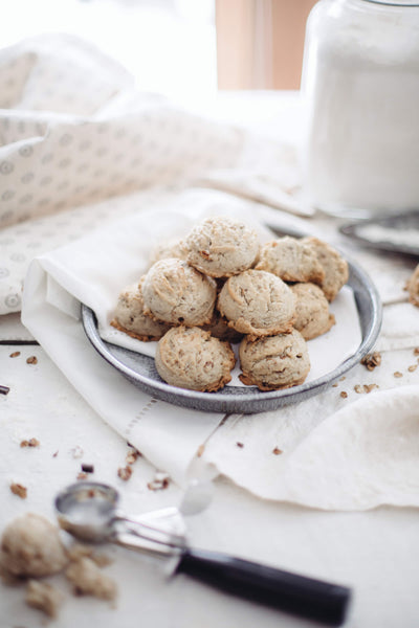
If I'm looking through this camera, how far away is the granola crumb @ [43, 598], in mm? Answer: It's roughly 394 mm from the lens.
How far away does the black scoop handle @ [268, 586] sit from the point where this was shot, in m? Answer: I'd say 0.394 m.
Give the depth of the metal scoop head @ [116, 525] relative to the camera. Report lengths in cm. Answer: Maybe 41.9 cm.
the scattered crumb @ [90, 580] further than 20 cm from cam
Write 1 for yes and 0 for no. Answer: 1
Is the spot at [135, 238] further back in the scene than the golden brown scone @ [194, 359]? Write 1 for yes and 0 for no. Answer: 1
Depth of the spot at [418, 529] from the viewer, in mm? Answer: Around 443 mm.
